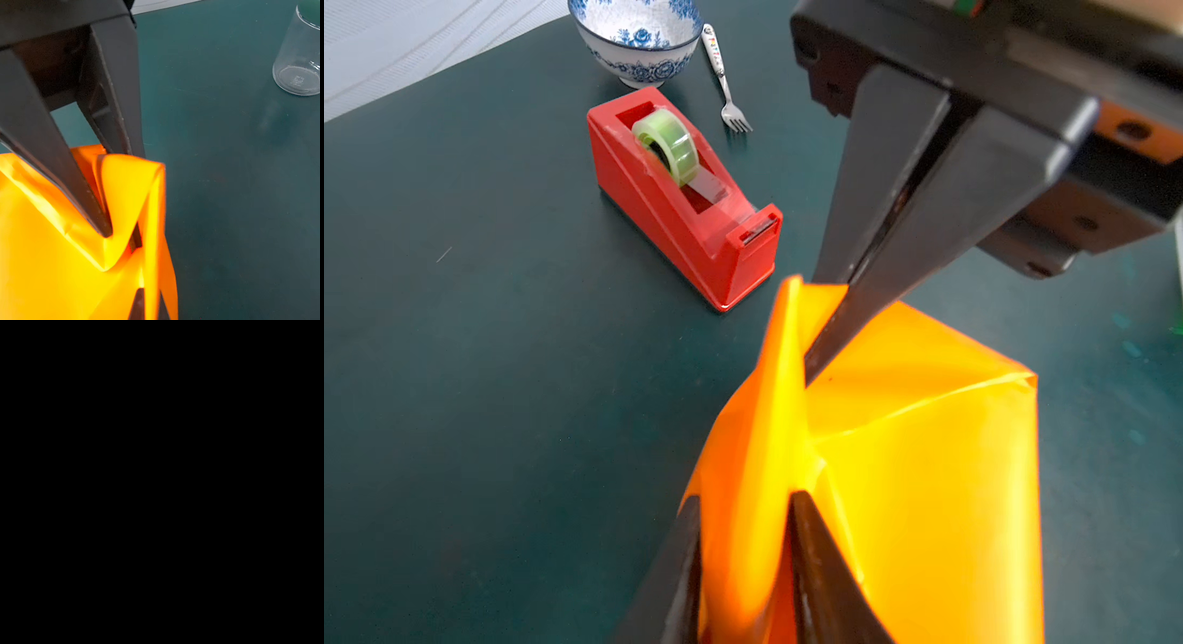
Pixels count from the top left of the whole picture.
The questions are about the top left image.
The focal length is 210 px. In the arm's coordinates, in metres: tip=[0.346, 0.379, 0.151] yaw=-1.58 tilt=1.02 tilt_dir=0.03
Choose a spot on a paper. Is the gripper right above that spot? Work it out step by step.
Paper: at (36, 274)
Spot straight below the gripper: (151, 308)
Offset right in the image: about -0.058 m
Offset up in the image: about 0.012 m
Image right, in the arm's axes = (cos(yaw), sin(yaw)) = (cos(-1.58), sin(-1.58)) = (-0.009, -1.000)
Image up, in the arm's axes = (-sin(yaw), cos(yaw)) = (1.000, -0.009)
Move = offset right * image right + offset up * image up = -0.058 * (-0.009, -1.000) + 0.012 * (1.000, -0.009) = (0.013, 0.058) m
Target = tip + move = (0.346, 0.379) + (0.013, 0.058) = (0.359, 0.437) m
Distance to move = sqrt(0.013^2 + 0.058^2) = 0.059 m
Lined up (within 0.02 m)? 0.059 >= 0.02, so no
